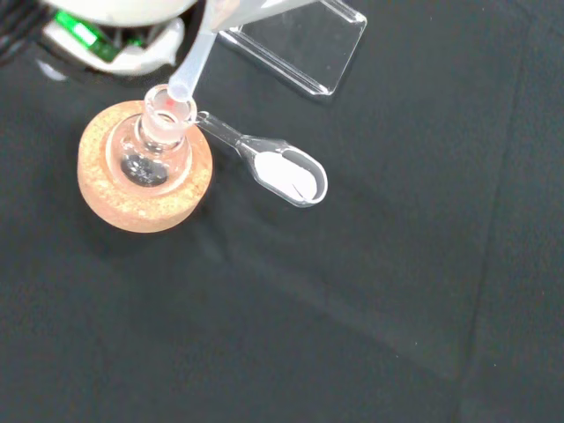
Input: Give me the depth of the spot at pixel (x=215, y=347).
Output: ~334 millimeters
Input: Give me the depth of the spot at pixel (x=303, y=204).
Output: ~384 millimeters
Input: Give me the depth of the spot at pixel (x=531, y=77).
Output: ~545 millimeters
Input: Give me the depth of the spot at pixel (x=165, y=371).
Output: ~319 millimeters
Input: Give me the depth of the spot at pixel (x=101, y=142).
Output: ~320 millimeters
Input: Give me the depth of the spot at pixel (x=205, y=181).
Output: ~338 millimeters
